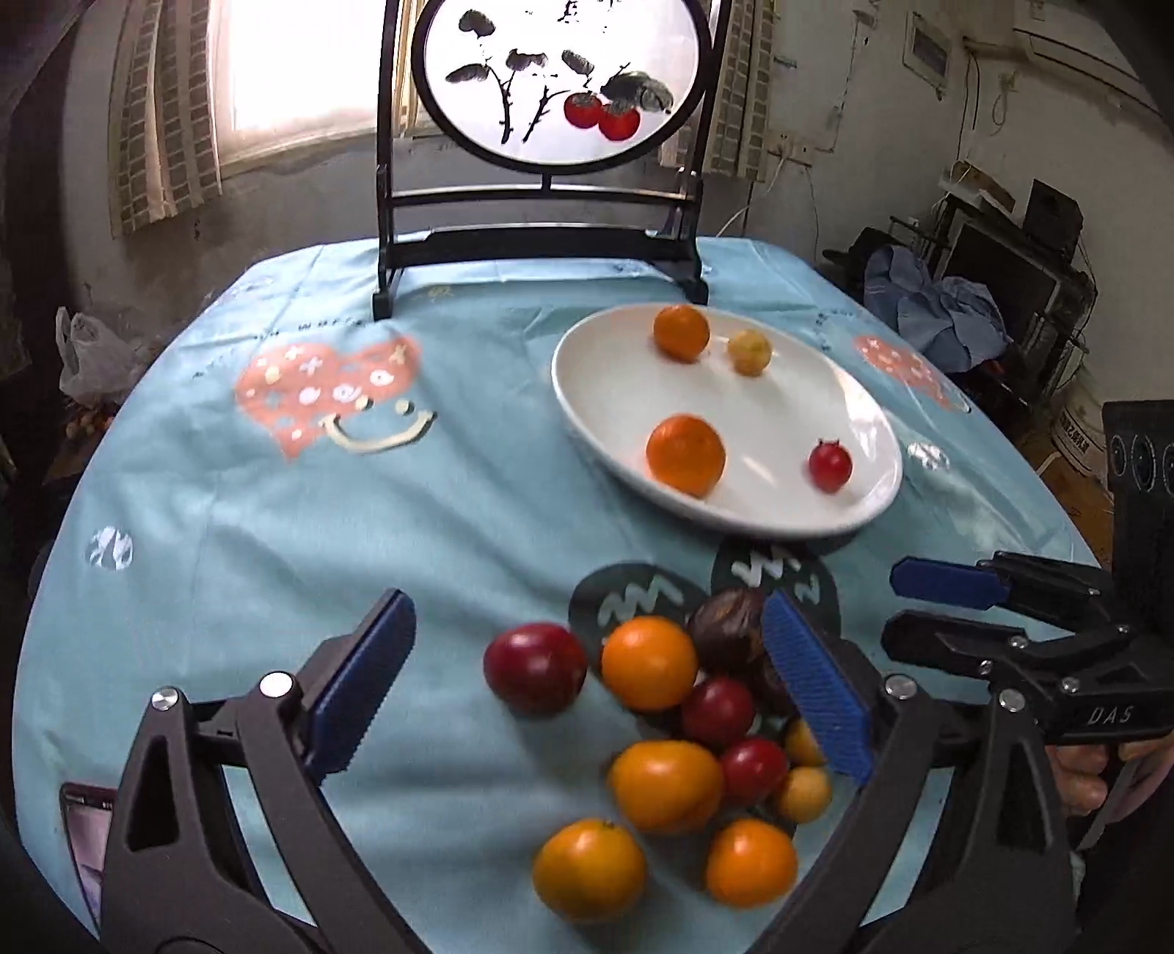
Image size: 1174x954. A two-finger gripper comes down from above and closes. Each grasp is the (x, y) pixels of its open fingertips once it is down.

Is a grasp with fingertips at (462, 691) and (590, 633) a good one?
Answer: Yes

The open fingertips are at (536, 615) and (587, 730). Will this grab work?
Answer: Yes

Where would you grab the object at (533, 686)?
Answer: [[511, 598], [564, 766]]

